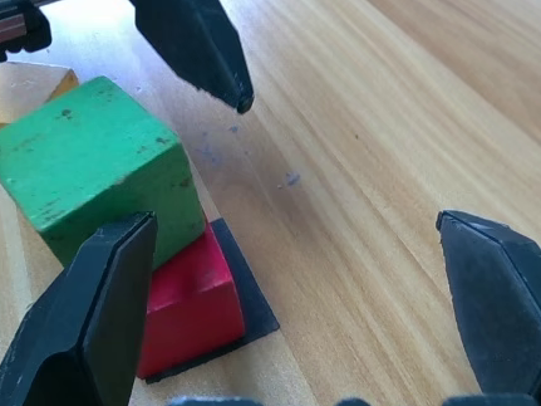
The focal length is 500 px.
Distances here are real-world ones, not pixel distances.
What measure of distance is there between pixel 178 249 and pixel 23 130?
53 mm

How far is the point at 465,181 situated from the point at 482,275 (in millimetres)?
115

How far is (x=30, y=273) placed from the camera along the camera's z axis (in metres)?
0.193

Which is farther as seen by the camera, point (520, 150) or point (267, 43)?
point (267, 43)

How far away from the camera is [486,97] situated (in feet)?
0.781

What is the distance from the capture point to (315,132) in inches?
9.18

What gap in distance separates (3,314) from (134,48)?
0.573 ft

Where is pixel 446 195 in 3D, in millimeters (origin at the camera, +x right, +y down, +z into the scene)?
(71, -3, 203)

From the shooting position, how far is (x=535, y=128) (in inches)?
8.76

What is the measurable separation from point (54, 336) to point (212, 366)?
93 millimetres

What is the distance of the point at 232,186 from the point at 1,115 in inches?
3.93

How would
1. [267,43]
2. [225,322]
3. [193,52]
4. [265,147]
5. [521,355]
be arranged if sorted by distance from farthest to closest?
[267,43] > [265,147] > [225,322] > [193,52] > [521,355]

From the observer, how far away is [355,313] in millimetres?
173

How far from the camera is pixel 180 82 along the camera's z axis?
267 mm

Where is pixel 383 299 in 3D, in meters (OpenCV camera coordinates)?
(0.040, 0.034, 0.175)

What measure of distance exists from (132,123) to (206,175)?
98 mm

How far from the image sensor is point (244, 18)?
30.2cm

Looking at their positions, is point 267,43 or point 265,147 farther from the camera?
point 267,43

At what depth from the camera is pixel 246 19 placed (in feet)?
0.988

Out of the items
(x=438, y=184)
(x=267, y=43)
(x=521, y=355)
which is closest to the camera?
(x=521, y=355)

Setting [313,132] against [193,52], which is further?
[313,132]

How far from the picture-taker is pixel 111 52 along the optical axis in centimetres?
29.0

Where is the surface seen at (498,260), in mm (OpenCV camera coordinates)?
(43, 11, 95)
